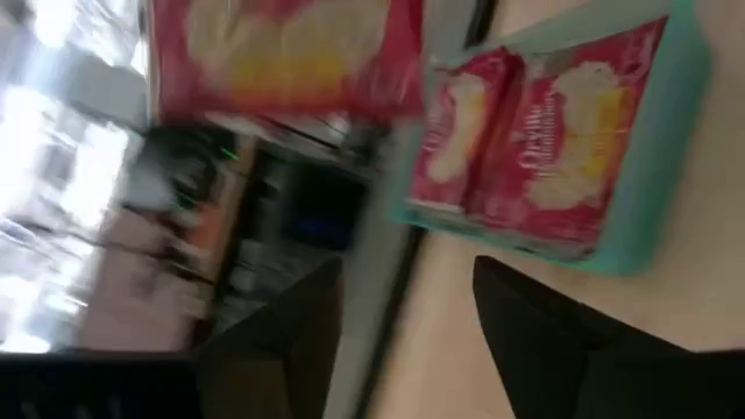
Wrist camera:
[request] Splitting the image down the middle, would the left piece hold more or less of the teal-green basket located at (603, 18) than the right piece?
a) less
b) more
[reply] a
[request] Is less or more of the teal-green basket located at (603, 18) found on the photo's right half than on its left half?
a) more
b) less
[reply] a
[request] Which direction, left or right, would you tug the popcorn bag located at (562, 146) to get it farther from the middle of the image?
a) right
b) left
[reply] a
